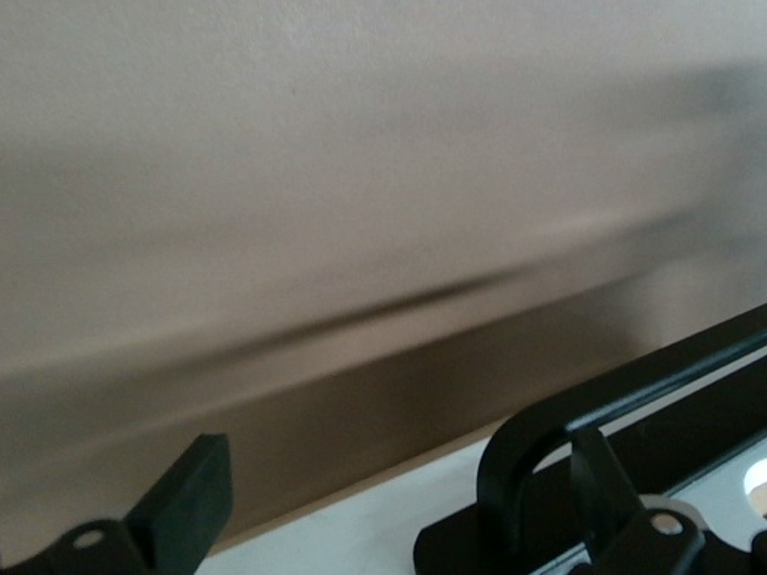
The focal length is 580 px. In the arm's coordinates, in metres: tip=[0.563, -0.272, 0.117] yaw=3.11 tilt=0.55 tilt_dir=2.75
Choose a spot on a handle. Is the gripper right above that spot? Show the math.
Handle: pixel (672, 367)
Where the gripper would land: (279, 294)
Gap right in the image ≈ 0.085 m
Gap up in the image ≈ 0.010 m (measured parallel to the ground, though from here the point appears below the landing spot)
Image right, in the arm's axes = (cos(yaw), sin(yaw)) = (cos(3.11), sin(3.11)) = (-1.000, 0.032)
Image up, in the arm's axes = (-sin(yaw), cos(yaw)) = (-0.032, -1.000)
Move = gap right × image right + gap up × image up = 0.085 × (-1.000, 0.032) + 0.010 × (-0.032, -1.000) = (-0.085, -0.007) m
Goal = tip + move = (0.563, -0.272) + (-0.085, -0.007) = (0.478, -0.279) m
Distance to move = √((-0.085)² + (-0.007)²) = 0.085 m
Lined up (within 0.02 m)? 0.085 ≥ 0.02, so no
